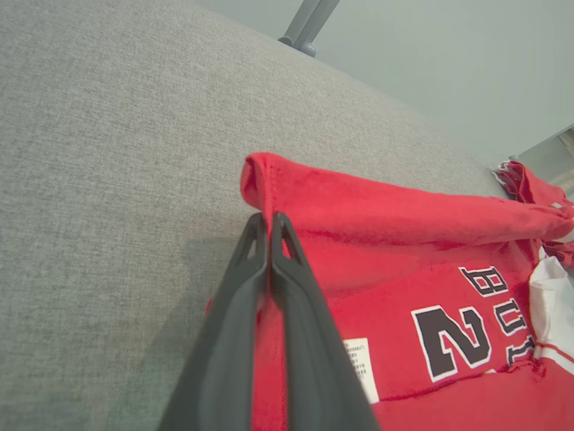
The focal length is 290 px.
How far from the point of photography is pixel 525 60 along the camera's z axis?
708 mm

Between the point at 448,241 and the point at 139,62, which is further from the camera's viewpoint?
the point at 448,241

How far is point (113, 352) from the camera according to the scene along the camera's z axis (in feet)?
0.346

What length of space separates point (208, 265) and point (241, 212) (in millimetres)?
37

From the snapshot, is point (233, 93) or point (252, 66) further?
point (252, 66)

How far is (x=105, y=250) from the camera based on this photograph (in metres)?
0.118

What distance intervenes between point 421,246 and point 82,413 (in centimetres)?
21.4

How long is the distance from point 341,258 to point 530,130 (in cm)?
111.3

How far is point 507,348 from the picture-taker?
0.748 ft

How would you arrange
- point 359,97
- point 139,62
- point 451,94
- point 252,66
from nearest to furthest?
point 139,62 < point 252,66 < point 359,97 < point 451,94

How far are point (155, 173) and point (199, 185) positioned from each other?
24mm

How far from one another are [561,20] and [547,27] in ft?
0.083

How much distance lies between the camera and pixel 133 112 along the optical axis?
15.3 cm

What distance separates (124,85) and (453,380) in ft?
0.868

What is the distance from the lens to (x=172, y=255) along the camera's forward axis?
0.132m

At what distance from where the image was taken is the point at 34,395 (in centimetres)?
8.9

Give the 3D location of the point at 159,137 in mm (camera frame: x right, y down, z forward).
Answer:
(-71, -43, 155)

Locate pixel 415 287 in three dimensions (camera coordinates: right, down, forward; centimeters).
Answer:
(8.7, 4.9, 20.8)

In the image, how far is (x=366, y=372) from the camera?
0.158 meters

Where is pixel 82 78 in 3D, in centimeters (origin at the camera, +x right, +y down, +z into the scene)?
(-11.1, -7.5, 14.5)

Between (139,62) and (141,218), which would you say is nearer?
(141,218)

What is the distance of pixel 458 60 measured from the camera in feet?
2.242

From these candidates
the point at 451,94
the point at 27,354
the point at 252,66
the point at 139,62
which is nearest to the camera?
the point at 27,354
